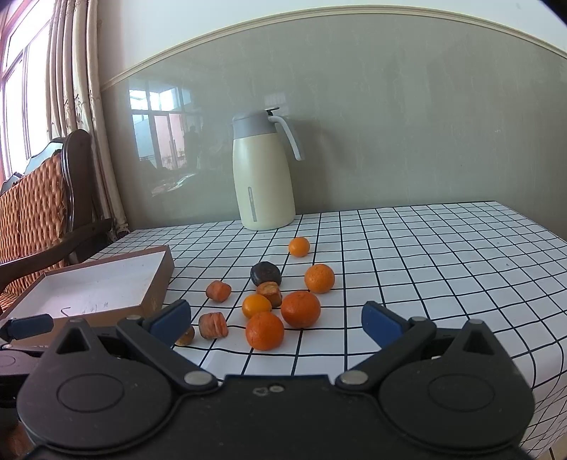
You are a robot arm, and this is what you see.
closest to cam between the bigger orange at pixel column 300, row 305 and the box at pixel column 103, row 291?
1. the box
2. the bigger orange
2.
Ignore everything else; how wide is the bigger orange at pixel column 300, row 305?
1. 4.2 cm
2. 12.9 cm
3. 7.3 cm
1.
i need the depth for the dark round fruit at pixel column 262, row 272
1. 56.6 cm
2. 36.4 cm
2.
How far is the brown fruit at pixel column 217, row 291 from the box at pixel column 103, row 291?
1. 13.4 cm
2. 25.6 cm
2.
